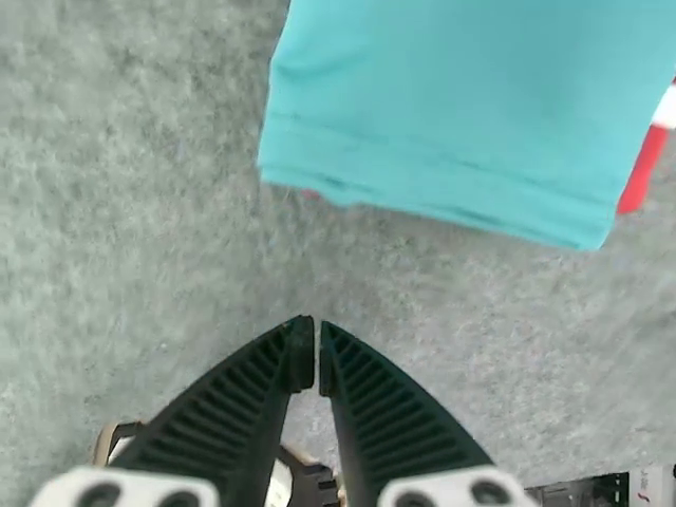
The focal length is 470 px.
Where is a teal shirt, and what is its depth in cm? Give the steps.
Position in the image: (453, 107)
Endpoints: (263, 125), (649, 125)
Apparent size = 649 - 263 = 386 px
Physical size: about 13.5 cm
Depth = focal length * physical size / apparent size = 470 * 13.5 / 386 = 16.4 cm
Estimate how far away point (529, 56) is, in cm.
16.5
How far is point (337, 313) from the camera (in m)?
0.24
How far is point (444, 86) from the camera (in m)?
0.17
